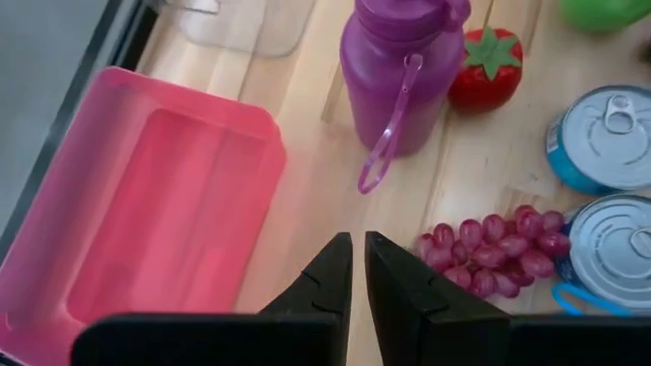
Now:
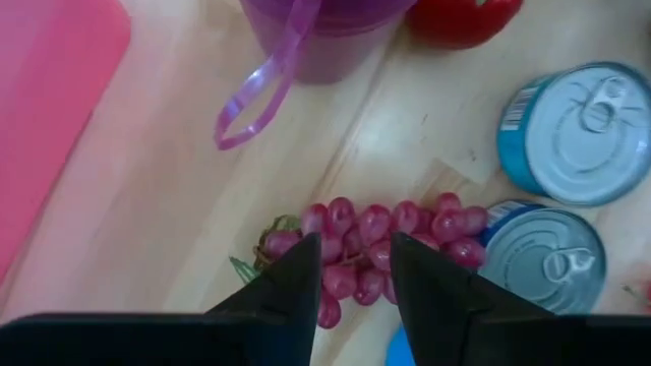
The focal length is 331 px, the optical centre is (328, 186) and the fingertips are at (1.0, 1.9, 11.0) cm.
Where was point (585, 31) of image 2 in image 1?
[583, 69]
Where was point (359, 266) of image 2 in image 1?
[470, 271]
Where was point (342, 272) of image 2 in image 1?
[457, 275]
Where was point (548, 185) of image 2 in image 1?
[604, 180]
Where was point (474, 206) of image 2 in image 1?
[549, 211]
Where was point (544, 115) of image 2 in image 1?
[574, 132]
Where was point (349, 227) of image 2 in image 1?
[453, 242]
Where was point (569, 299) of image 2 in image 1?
out of view
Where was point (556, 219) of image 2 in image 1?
[624, 203]
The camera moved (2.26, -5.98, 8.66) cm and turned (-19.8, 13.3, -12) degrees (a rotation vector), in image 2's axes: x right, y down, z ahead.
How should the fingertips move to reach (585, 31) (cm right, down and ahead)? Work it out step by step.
Match in image 1: (583, 69)
Lens distortion: small
Corrected for the turn = (583, 69) rotated by (19.8, -13.3, 12) degrees = (536, 3)
Shift in x = 536 − 585 = -49 px
Pixels from centre = 536 − 328 = 208 px
Depth = (focal length × move right − pixels from centre × move ahead) ÷ shift = (331 × 2.26 − 208 × 8.66) ÷ (-49) = (748.06 − 1801.28) ÷ (-49) = -1053.22 ÷ (-49) = 21.5 cm
Right of the camera ≈ 17.0 cm
Down from the camera ≈ -10.2 cm
Offset = (right, down, depth) − fingertips = (17.0, -10.2, 21.5) − (1.0, 1.9, 11.0) = (16.0, -12.1, 10.5) cm
If I closed now, would that point be between the fingertips? no
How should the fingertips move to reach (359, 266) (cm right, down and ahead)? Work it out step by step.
Match in image 1: (470, 271)
Lens distortion: small
Corrected for the turn = (470, 271) rotated by (19.8, -13.3, 12) degrees = (375, 171)
Shift in y = 171 − 266 = -95 px
Pixels from centre = 171 − 186 = -15 px
Depth = (focal length × move down − pixels from centre × move ahead) ÷ shift = (331 × (-5.98) − (-15) × 8.66) ÷ (-95) = (-1979.38 − (-129.9)) ÷ (-95) = -1849.48 ÷ (-95) = 19.5 cm
Right of the camera = (x − centre x) × depth ÷ focal length = (359 − 328) × 19.5 ÷ 331 = 1.8 cm
Down from the camera = (y − centre y) × depth ÷ focal length = (266 − 186) × 19.5 ÷ 331 = 4.7 cm
Offset = (right, down, depth) − fingertips = (1.8, 4.7, 19.5) − (1.0, 1.9, 11.0) = (0.8, 2.8, 8.5) cm
If I closed now, would that point be between the fingertips? no
